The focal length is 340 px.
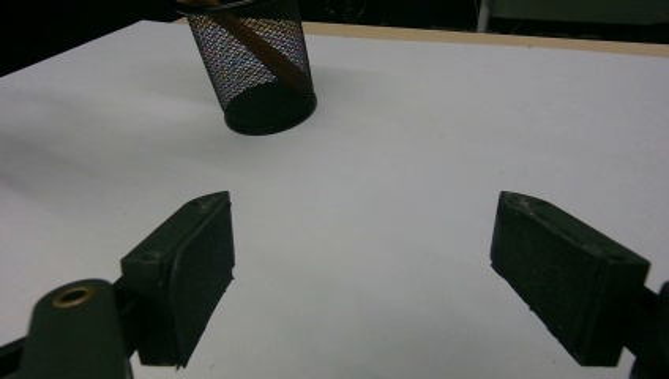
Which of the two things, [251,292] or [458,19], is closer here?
[251,292]

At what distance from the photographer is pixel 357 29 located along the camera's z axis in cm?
48.4

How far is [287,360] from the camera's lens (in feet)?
0.486

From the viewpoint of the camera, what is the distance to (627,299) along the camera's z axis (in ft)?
0.183

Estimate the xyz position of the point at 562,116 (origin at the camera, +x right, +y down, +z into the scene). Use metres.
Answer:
(0.167, -0.053, 0.249)

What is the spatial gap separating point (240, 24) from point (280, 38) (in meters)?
0.029

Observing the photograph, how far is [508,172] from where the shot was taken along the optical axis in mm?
214

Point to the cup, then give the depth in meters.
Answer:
[256, 71], 0.246 meters

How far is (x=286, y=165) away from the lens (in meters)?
0.247

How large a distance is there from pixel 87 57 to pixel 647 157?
0.623 meters

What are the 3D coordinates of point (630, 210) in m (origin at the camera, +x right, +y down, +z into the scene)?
(0.159, 0.012, 0.182)

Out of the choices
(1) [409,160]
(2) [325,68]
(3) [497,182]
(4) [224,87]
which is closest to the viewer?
(3) [497,182]

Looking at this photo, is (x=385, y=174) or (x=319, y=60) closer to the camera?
(x=385, y=174)

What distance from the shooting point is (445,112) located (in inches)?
10.62

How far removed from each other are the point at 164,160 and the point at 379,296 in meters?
0.203

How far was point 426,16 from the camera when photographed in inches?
64.80

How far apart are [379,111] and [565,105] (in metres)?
0.140

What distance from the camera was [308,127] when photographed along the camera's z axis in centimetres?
28.0
